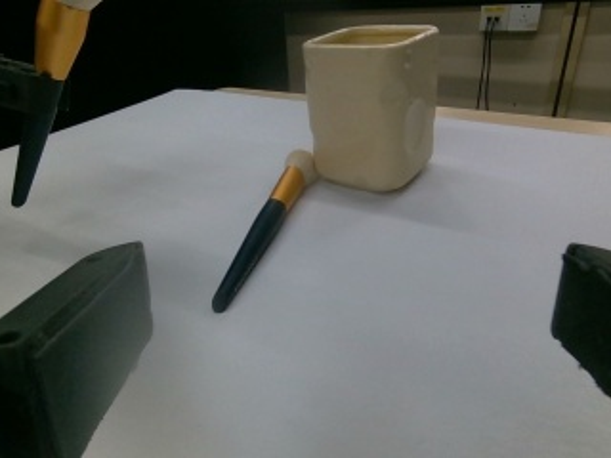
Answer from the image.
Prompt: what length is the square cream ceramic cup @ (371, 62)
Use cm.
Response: 13 cm

